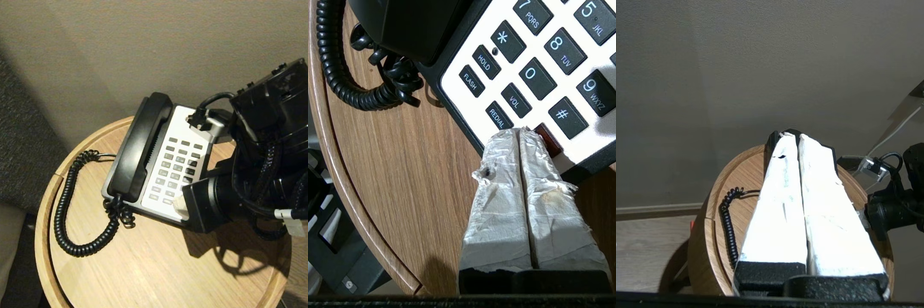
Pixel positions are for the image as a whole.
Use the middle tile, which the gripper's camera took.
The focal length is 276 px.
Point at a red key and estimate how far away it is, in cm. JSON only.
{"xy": [549, 138], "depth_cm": 12.0}
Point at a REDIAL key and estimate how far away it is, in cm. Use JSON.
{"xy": [498, 116], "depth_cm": 13.2}
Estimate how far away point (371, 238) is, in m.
0.262
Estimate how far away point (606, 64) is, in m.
0.098
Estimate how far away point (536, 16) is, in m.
0.105
